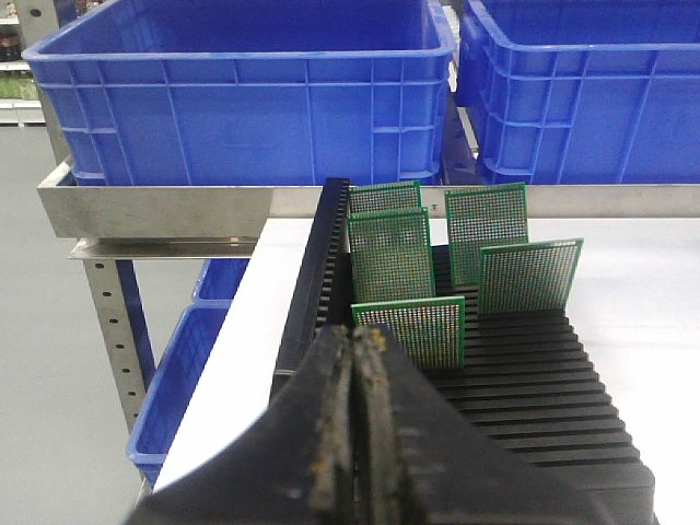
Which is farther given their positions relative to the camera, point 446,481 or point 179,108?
point 179,108

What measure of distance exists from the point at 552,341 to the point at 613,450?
8.9 cm

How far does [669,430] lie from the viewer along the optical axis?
0.323 m

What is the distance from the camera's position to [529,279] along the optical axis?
354mm

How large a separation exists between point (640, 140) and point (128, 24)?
0.659 m

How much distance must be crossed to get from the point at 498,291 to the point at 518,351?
42 mm

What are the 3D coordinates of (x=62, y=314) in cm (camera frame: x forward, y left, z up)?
(176.9, 94.2, -24.9)

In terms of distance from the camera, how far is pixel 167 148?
1.887 ft

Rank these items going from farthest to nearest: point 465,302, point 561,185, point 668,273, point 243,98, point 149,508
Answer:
point 561,185
point 243,98
point 668,273
point 465,302
point 149,508

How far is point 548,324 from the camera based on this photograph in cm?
36.6

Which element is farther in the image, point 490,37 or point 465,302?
point 490,37

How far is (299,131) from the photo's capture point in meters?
0.560

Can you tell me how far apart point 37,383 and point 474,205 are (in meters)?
1.502

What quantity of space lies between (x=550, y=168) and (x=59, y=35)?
0.550 meters

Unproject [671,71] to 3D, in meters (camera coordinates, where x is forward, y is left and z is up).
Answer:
(0.511, -0.302, 0.157)

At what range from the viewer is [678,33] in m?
0.777

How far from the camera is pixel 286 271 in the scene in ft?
1.640

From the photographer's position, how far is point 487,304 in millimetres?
375

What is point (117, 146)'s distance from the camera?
575 mm

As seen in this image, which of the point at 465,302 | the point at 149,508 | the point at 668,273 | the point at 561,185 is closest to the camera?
the point at 149,508

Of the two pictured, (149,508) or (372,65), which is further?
(372,65)

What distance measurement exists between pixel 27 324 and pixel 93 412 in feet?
1.746

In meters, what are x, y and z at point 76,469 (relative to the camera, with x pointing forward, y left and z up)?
(1.239, 0.629, -0.530)
